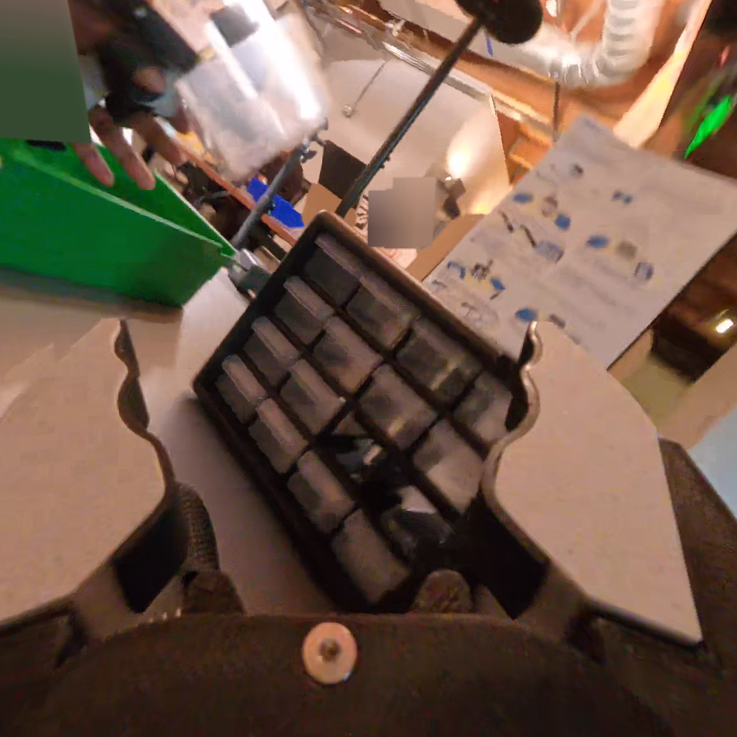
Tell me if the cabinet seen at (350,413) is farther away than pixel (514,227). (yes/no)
No.
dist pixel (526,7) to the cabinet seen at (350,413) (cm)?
That's roughly 184.7 cm.
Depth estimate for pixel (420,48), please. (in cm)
About 415.6 cm.
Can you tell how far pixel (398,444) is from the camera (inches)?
The camera is 13.5 in from pixel (398,444).
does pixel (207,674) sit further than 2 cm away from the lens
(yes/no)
Yes.
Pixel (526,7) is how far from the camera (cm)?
About 155.6 cm.
